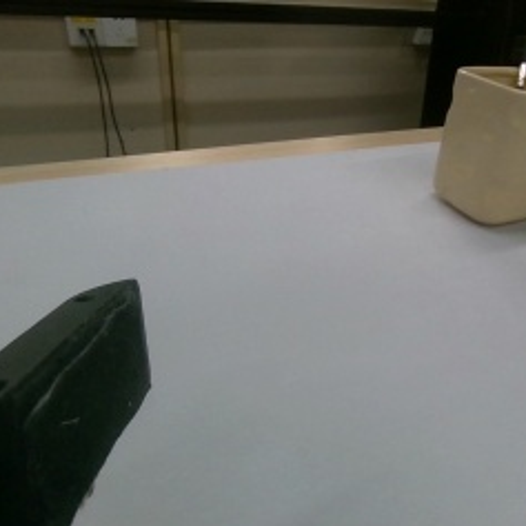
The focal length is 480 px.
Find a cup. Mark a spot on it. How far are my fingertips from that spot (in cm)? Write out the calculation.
Where the fingertips would meet: pixel (361, 298), depth ≈ 11.4 cm
Cup: pixel (511, 127), depth ≈ 34.5 cm
Ahead = object depth − fingertip depth = 34.5 − 11.4 = 23.1 cm
Right of the fingertips ≈ 12.8 cm
Down from the fingertips ≈ -10.8 cm
Straight-line distance = √(ahead² + right² + down²) = √(23.1² + 12.8² + (-10.8)²) = 28.5 cm
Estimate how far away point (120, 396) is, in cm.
8.2
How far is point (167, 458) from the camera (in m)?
0.20
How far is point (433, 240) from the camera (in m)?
0.37
